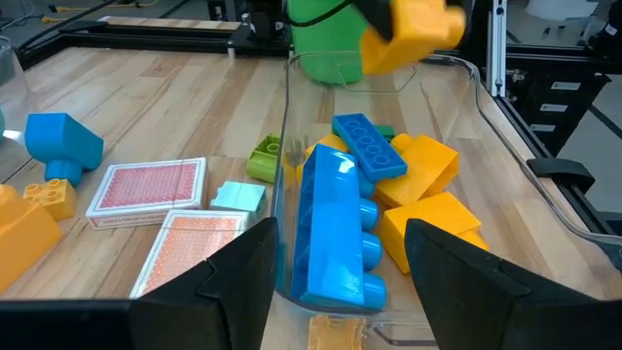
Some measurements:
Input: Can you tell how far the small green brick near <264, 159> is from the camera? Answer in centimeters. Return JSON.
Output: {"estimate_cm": 32.0}
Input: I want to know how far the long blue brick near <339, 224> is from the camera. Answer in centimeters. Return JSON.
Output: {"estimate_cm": 22.3}
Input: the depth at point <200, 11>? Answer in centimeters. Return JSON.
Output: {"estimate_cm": 342.7}
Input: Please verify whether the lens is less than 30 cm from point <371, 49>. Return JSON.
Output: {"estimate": true}
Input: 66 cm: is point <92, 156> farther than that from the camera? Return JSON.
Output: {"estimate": false}
